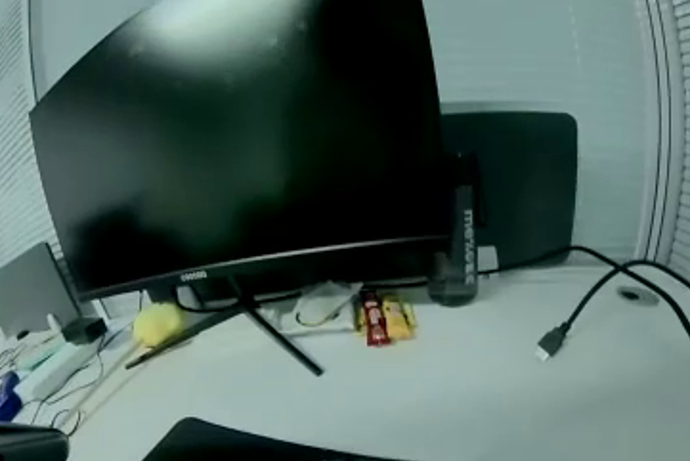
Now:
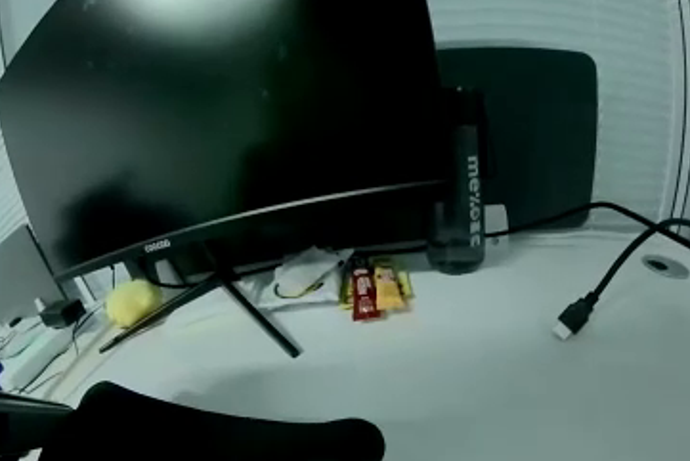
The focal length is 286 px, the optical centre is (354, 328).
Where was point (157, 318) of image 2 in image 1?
[184, 339]
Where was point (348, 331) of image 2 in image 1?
[363, 355]
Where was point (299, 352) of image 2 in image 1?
[321, 371]
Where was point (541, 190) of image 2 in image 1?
[527, 235]
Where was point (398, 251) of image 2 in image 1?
[402, 285]
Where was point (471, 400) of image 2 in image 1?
[467, 410]
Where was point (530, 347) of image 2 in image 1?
[520, 368]
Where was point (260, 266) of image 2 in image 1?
[279, 295]
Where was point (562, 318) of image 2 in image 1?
[541, 343]
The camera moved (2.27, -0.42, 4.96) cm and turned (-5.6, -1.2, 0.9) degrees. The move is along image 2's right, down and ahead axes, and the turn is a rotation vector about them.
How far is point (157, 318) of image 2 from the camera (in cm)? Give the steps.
Match in image 1: (184, 339)
Lens distortion: too large to triangulate
Estimated depth ≈ 36.5 cm
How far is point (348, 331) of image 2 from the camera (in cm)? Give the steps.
Match in image 1: (363, 355)
Lens distortion: small
With the camera's turn undone = (363, 355) rotated by (5.6, 1.2, -0.9) degrees = (369, 327)
Parallax in x = 369 - 348 = 21 px
Pixels from centre = 369 - 354 = 15 px
Depth = (focal length · move right - pixels from centre · move ahead) / parallax = (286 · 2.27 - 15 · 4.96) / 21 = (649.22 - 74.4) / 21 = 574.82 / 21 = 27.4 cm
